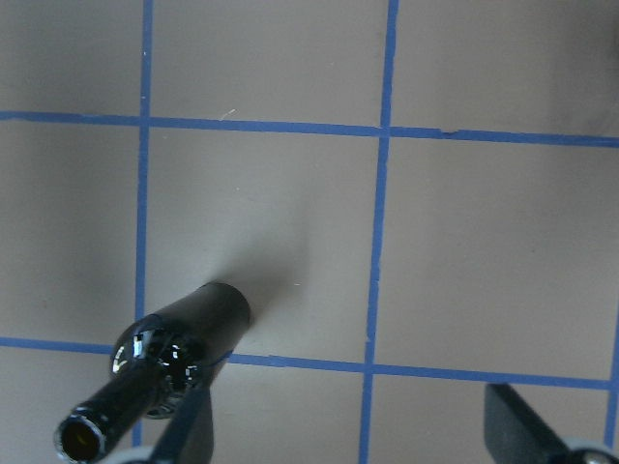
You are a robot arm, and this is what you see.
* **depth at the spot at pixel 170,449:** 11.0 centimetres
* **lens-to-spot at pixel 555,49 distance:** 42.4 centimetres
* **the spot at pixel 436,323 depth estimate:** 44.2 centimetres
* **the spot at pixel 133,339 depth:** 29.7 centimetres
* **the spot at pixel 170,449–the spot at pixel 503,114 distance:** 41.9 centimetres
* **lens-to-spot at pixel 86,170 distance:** 44.7 centimetres
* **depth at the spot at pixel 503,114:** 42.9 centimetres
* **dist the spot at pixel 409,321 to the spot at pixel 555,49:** 29.6 centimetres
